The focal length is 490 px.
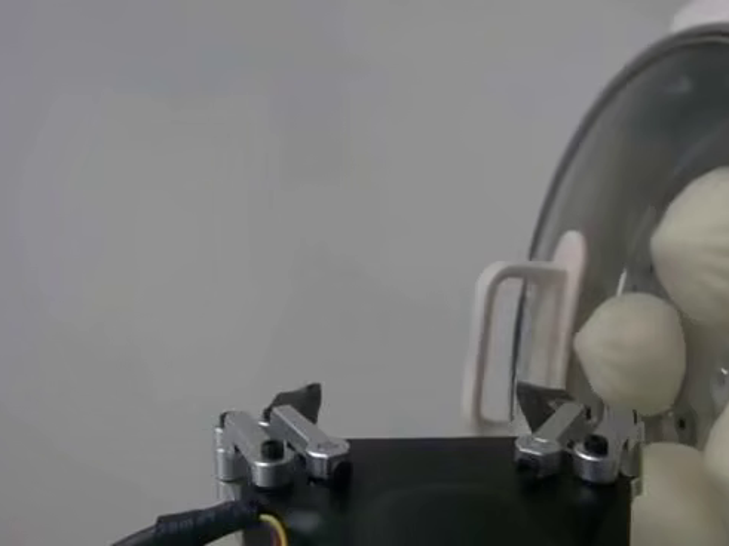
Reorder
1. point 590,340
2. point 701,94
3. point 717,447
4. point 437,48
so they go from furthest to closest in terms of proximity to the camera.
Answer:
point 437,48 → point 590,340 → point 701,94 → point 717,447

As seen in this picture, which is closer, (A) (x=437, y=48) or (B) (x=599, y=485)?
(B) (x=599, y=485)

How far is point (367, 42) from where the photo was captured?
539 millimetres

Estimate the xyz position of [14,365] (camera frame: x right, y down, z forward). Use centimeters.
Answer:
(-45.3, 12.0, 65.3)

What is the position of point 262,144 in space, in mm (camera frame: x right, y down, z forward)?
(-119, -150, 578)

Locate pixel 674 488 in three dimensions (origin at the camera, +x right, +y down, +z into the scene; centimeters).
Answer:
(14.8, 10.3, 22.1)

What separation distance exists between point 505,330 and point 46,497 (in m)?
0.642

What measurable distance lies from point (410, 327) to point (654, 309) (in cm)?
33.4

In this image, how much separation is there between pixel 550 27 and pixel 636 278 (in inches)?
13.62

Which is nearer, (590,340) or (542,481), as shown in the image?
(542,481)

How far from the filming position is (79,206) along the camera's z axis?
61.8cm

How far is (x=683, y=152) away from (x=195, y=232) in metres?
0.512

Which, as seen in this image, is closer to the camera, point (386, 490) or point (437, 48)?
point (386, 490)

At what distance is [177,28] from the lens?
0.576m

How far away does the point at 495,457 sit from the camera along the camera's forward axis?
0.525ft

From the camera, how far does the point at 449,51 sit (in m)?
0.535

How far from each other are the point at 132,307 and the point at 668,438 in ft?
1.927

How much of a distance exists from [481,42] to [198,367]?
0.511 meters

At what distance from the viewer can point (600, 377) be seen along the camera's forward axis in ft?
0.939

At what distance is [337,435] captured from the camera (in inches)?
23.99

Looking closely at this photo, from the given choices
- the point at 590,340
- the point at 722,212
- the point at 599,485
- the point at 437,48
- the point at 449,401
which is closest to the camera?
the point at 599,485

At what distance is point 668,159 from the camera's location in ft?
0.914

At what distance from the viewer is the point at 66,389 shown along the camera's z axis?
649mm
